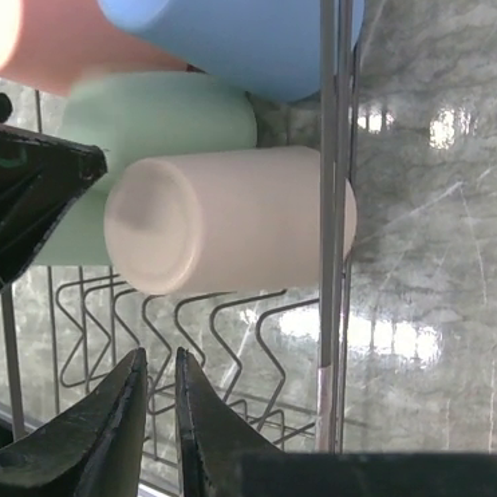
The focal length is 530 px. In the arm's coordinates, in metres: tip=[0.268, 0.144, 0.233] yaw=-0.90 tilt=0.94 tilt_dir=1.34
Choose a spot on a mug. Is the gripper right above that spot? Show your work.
Mug: pixel (210, 223)
Spot straight below the gripper: (330, 304)
Error right in the picture ≈ -0.035 m
Error up in the picture ≈ 0.036 m
Picture right, in the arm's axes = (cos(yaw), sin(yaw)) = (cos(-0.90), sin(-0.90)) = (0.622, -0.783)
Picture up, in the arm's axes = (-sin(yaw), cos(yaw)) = (0.783, 0.622)
Move = error right * picture right + error up * picture up = -0.035 * (0.622, -0.783) + 0.036 * (0.783, 0.622) = (0.006, 0.050) m
Goal = tip + move = (0.268, 0.144) + (0.006, 0.050) = (0.274, 0.194) m
Distance to move = sqrt(0.006^2 + 0.050^2) = 0.050 m
Lined up (within 0.02 m)? 0.050 >= 0.02, so no
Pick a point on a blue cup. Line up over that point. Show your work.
Blue cup: pixel (249, 31)
Spot straight below the gripper: (330, 304)
Error right in the picture ≈ -0.046 m
Error up in the picture ≈ 0.121 m
Picture right, in the arm's axes = (cos(yaw), sin(yaw)) = (cos(-0.90), sin(-0.90)) = (0.622, -0.783)
Picture up, in the arm's axes = (-sin(yaw), cos(yaw)) = (0.783, 0.622)
Move = error right * picture right + error up * picture up = -0.046 * (0.622, -0.783) + 0.121 * (0.783, 0.622) = (0.066, 0.111) m
Goal = tip + move = (0.268, 0.144) + (0.066, 0.111) = (0.334, 0.255) m
Distance to move = sqrt(0.066^2 + 0.111^2) = 0.129 m
Lined up before moving (within 0.02 m)? 0.129 >= 0.02, so no
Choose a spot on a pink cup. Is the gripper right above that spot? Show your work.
Pink cup: pixel (38, 32)
Spot straight below the gripper: (330, 304)
Error right in the picture ≈ -0.157 m
Error up in the picture ≈ 0.134 m
Picture right, in the arm's axes = (cos(yaw), sin(yaw)) = (cos(-0.90), sin(-0.90)) = (0.622, -0.783)
Picture up, in the arm's axes = (-sin(yaw), cos(yaw)) = (0.783, 0.622)
Move = error right * picture right + error up * picture up = -0.157 * (0.622, -0.783) + 0.134 * (0.783, 0.622) = (0.007, 0.206) m
Goal = tip + move = (0.268, 0.144) + (0.007, 0.206) = (0.275, 0.350) m
Distance to move = sqrt(0.007^2 + 0.206^2) = 0.206 m
Lined up (within 0.02 m)? 0.206 >= 0.02, so no
